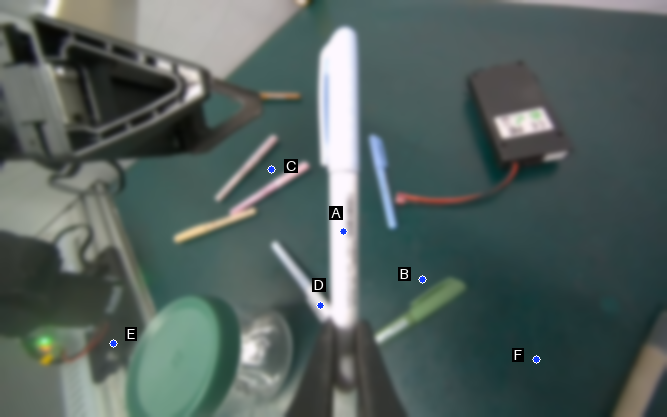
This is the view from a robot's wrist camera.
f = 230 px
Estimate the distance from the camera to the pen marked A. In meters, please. About 0.091 metres
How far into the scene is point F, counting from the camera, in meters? About 0.195 metres
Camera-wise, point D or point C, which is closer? Point D
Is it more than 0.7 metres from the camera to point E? No
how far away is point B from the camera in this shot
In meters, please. About 0.247 metres
